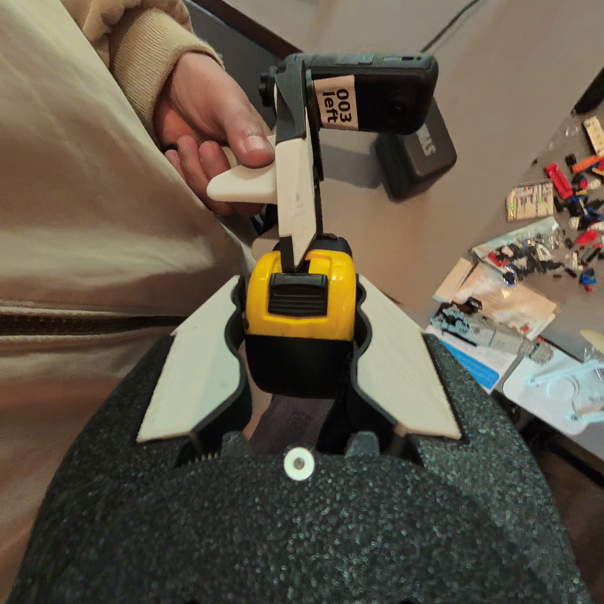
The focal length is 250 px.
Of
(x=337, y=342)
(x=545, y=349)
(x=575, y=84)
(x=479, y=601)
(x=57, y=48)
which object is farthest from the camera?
(x=545, y=349)

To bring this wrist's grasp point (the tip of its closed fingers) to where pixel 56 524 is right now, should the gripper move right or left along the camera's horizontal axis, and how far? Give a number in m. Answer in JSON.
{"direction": "left", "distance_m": 0.044}

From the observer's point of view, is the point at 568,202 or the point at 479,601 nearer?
the point at 479,601

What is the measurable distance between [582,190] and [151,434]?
942mm

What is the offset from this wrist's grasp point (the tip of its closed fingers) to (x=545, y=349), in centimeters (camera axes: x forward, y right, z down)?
(35.9, 49.2, 11.0)

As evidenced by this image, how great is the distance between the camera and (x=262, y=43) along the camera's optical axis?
30.3 centimetres

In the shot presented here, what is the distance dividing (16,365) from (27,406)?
2.2 centimetres

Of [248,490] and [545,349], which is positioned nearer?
[248,490]

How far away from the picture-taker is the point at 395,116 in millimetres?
187

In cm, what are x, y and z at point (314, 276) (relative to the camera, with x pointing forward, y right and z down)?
(10.6, 0.5, -1.0)

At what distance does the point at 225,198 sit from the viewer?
5.42 inches

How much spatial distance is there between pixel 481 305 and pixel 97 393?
2.483ft

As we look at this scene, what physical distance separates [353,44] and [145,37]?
0.752ft

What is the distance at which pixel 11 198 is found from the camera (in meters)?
0.114

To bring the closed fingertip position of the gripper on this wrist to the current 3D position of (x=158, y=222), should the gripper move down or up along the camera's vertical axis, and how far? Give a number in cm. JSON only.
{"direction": "up", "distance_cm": 4.1}

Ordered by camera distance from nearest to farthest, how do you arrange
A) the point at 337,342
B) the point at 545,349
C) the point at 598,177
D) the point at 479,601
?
the point at 479,601
the point at 337,342
the point at 545,349
the point at 598,177

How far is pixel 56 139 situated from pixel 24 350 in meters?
0.104

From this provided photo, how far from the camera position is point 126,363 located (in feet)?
0.546

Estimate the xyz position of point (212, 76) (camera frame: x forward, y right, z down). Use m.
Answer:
(0.170, -0.060, -0.151)

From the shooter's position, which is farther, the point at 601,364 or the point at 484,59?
the point at 601,364

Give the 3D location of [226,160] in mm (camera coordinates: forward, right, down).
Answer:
(179, -53, -100)

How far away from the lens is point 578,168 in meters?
0.600

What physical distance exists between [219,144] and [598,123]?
2.936ft

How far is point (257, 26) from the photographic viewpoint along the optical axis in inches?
11.61

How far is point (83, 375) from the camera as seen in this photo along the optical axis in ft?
0.473

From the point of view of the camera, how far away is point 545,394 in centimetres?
65.1

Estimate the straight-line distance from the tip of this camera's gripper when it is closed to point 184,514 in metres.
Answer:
0.121
